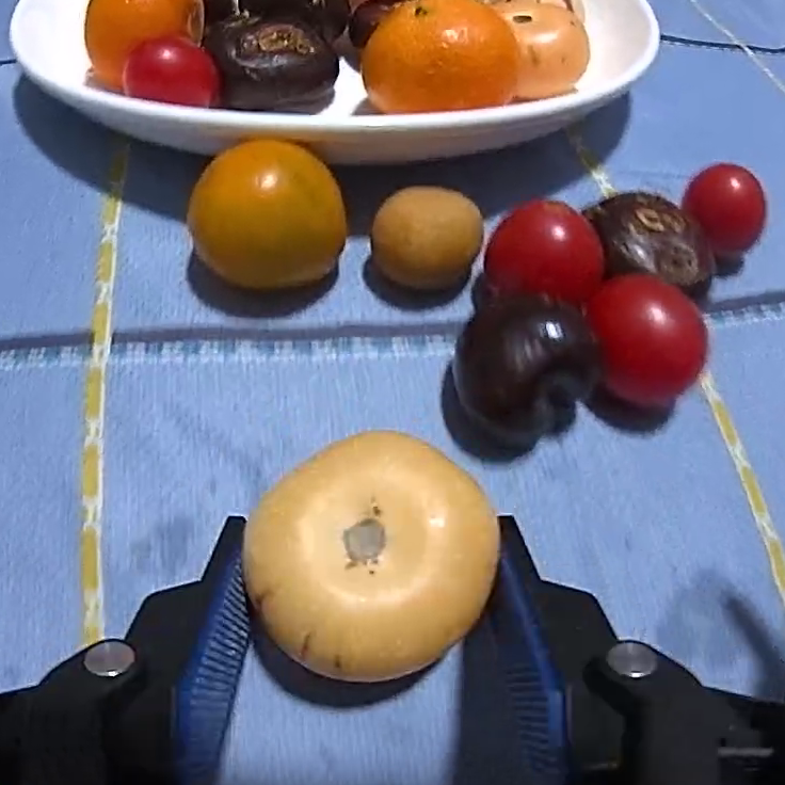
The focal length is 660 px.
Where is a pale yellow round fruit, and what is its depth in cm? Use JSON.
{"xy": [371, 554], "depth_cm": 9.7}
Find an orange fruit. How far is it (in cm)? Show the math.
Pixel: (268, 212)
Endpoints: (188, 215), (347, 215)
Size in pixels = 347 - 188 = 159 px
True size: about 3.7 cm
Depth = focal length * true size / size in pixels = 660 * 3.7 / 159 = 15.4 cm
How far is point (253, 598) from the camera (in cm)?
9.9
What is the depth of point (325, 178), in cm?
15.0
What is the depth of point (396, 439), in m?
0.110
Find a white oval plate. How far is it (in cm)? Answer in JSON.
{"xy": [623, 28], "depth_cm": 22.3}
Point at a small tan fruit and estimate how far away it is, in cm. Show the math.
Pixel: (427, 236)
Endpoints: (370, 239), (483, 239)
Size in pixels = 483 - 370 = 113 px
True size: about 2.8 cm
Depth = focal length * true size / size in pixels = 660 * 2.8 / 113 = 16.4 cm
